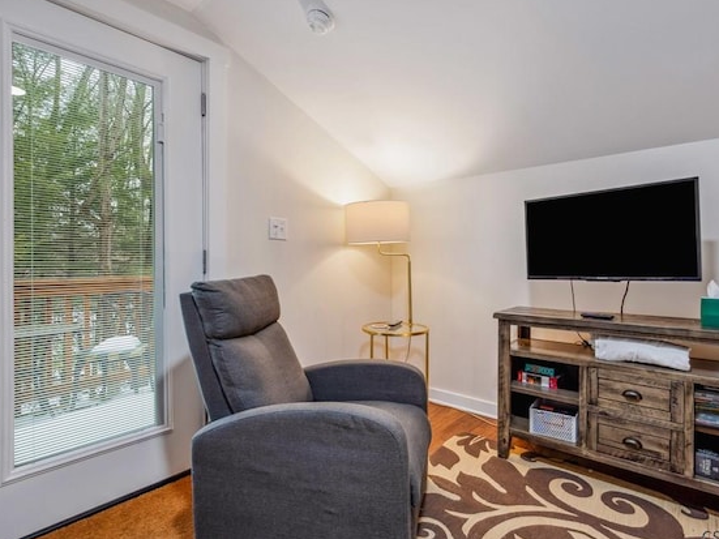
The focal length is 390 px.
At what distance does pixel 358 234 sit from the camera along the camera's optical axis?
93.3 inches

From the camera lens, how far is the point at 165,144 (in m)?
1.79

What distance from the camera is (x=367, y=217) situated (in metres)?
2.35

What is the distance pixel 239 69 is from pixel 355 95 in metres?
0.62

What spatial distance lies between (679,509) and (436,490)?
98 centimetres

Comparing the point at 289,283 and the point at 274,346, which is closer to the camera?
the point at 274,346

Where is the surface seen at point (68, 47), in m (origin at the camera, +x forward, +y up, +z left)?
(1.52, 0.85, 1.12)

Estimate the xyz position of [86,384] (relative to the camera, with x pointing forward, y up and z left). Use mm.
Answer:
(1593, -463, 1097)

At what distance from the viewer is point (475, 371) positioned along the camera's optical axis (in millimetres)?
2590

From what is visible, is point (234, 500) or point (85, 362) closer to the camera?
point (234, 500)

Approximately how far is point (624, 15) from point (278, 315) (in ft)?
6.08

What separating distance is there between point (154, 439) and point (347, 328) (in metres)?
1.28

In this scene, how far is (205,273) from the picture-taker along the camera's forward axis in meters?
1.92

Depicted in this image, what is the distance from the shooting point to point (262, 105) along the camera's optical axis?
2.13 meters

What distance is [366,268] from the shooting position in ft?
9.14

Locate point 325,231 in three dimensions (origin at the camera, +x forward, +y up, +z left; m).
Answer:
(2.49, 0.24, 0.21)

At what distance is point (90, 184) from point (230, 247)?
625 millimetres

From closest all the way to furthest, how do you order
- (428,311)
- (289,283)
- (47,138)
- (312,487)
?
(312,487), (47,138), (289,283), (428,311)

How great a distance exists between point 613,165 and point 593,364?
3.60ft

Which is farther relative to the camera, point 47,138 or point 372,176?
point 372,176

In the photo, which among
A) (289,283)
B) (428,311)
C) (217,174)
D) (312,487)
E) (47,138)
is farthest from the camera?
(428,311)

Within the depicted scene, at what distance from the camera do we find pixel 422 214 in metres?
2.83

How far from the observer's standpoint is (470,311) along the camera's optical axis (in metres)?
2.60
